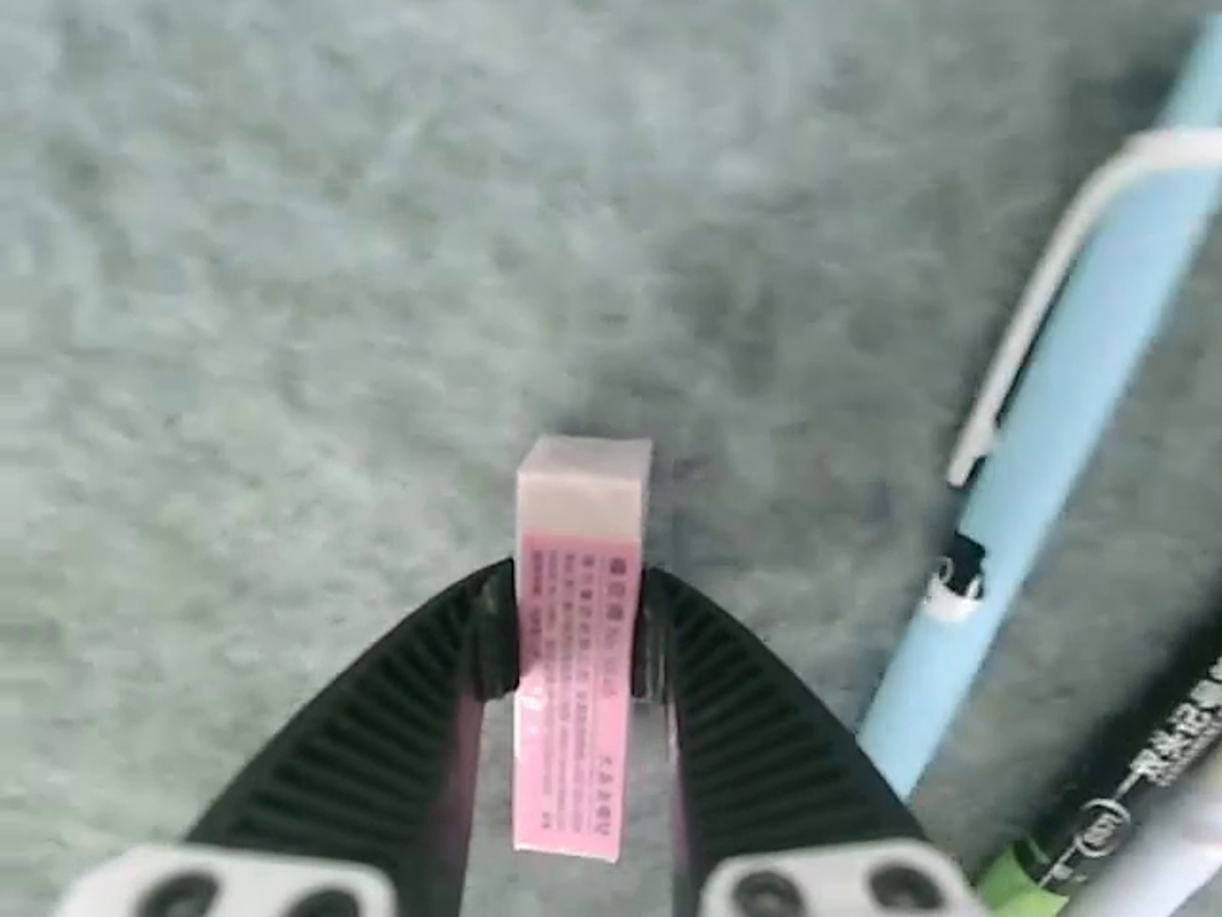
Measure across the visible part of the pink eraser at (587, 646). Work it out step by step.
Actual size ~ 1.5 cm
Edges: (520, 642), (631, 650)
Size in pixels = sqrt((631 - 520)**2 + (650 - 642)**2) = 111 px
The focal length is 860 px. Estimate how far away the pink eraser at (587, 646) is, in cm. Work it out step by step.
Depth = focal length * actual size / size in pixels = 860 * 1.5 / 111 = 11.6 cm
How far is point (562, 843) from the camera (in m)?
0.13
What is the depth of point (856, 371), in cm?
11.8
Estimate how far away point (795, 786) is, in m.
0.09
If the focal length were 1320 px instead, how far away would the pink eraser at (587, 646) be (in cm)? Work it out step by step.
Depth = focal length * actual size / size in pixels = 1320 * 1.5 / 111 = 17.8 cm
